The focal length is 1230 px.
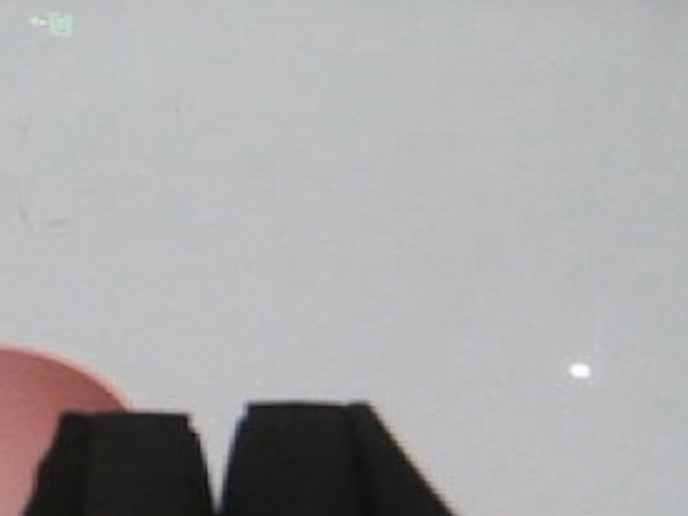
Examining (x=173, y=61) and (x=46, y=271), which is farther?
(x=173, y=61)

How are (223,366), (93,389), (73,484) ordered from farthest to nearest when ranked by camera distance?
(223,366), (93,389), (73,484)

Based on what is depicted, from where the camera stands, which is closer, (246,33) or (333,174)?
(333,174)

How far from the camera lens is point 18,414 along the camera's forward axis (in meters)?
0.420

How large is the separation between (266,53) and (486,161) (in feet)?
0.617

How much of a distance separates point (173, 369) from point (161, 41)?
350 mm

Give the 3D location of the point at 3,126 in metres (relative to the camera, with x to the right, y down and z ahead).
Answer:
(-0.192, -0.074, 0.679)

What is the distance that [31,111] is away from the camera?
69.6 centimetres

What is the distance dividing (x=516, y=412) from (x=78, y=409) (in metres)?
0.169

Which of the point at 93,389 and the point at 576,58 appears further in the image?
the point at 576,58

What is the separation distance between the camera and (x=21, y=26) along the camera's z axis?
31.90 inches

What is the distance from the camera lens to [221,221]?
59.5cm

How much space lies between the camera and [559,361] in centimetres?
51.2

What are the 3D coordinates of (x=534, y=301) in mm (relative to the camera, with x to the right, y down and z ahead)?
(80, 18, 546)

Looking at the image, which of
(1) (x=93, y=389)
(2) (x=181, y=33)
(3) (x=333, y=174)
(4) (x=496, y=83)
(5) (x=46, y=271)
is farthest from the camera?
(2) (x=181, y=33)

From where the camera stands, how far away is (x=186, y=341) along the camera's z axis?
510 mm

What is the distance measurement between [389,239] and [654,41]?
0.998ft

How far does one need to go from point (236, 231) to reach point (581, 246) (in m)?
0.159

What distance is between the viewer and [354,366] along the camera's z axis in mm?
502

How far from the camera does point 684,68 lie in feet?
2.516

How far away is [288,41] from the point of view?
2.598 feet

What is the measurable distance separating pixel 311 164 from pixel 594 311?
17.6cm

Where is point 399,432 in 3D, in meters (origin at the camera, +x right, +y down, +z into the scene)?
(0.020, 0.064, 0.467)
